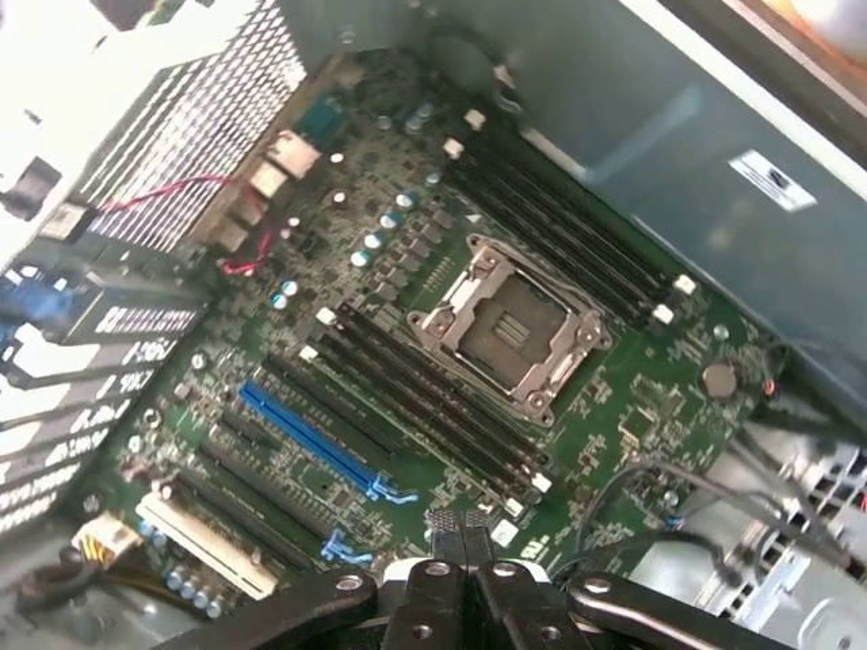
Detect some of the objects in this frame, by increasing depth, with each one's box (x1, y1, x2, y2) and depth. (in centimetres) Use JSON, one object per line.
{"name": "black cable", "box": [15, 561, 103, 615], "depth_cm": 23.8}
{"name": "black cable", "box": [425, 23, 523, 114], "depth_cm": 27.9}
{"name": "white PCI slot", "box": [135, 493, 278, 600], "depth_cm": 28.8}
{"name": "blue PCIe slot", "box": [238, 382, 419, 505], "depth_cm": 28.8}
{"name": "black RAM slot", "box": [219, 412, 280, 450], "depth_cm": 29.2}
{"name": "black RAM slot", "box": [261, 353, 400, 458], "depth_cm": 29.2}
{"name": "black RAM slot", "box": [198, 440, 331, 544], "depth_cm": 29.3}
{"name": "black RAM slot", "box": [175, 470, 313, 573], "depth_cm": 29.3}
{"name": "green motherboard", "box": [77, 51, 767, 585], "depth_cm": 29.8}
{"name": "red wire", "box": [100, 175, 274, 275], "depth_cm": 29.8}
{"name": "black cable", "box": [551, 529, 741, 586], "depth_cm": 30.1}
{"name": "black RAM slot", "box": [317, 336, 513, 492], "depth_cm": 30.1}
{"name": "black RAM slot", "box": [447, 167, 643, 322], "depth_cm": 30.1}
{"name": "black RAM slot", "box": [467, 123, 668, 292], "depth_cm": 30.2}
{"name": "black cable", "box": [752, 528, 776, 585], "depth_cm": 30.4}
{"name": "black RAM slot", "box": [458, 158, 658, 307], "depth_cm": 30.4}
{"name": "black cable", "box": [729, 431, 848, 557], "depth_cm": 33.1}

